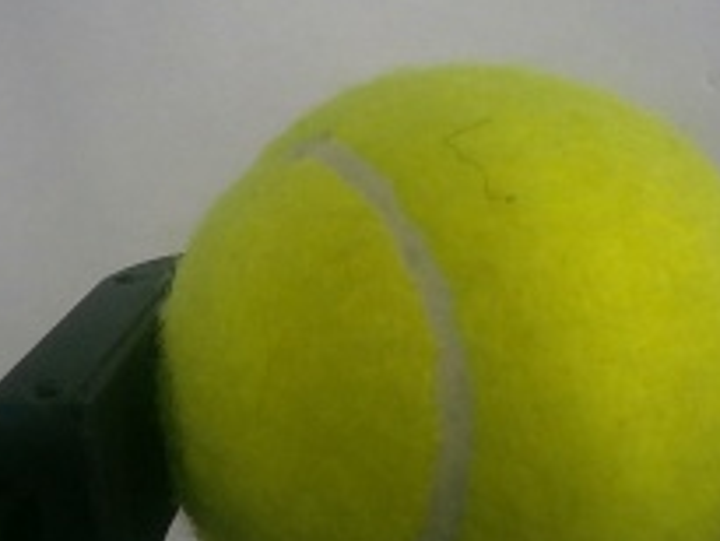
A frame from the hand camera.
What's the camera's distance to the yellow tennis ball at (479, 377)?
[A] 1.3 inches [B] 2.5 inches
B
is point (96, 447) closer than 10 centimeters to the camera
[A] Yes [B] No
A
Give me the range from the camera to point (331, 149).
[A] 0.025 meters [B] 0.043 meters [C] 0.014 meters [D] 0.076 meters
D
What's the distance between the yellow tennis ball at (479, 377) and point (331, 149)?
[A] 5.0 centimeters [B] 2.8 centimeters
B
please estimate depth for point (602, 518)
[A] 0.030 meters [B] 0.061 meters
B
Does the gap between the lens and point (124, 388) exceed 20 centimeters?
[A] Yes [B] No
B
